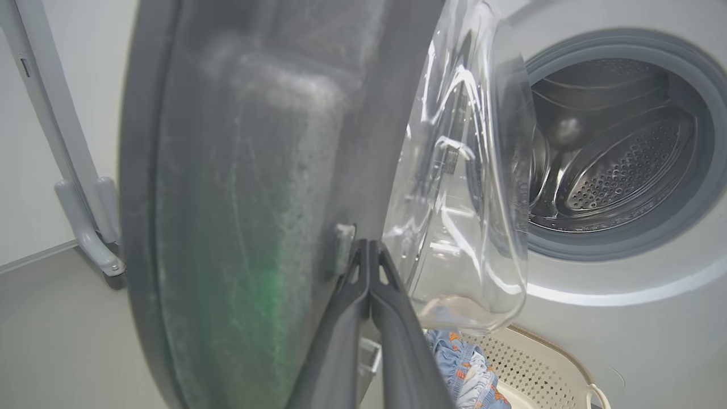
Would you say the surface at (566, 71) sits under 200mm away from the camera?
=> no
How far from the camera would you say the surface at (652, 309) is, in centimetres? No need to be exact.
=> Roughly 42cm.
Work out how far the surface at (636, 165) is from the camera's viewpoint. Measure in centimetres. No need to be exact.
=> Approximately 39cm.
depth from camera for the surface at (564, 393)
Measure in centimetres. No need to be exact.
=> 46cm from the camera.
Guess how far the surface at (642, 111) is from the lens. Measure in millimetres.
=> Depth: 357mm.
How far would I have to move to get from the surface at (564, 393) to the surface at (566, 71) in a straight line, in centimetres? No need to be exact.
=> About 51cm apart.
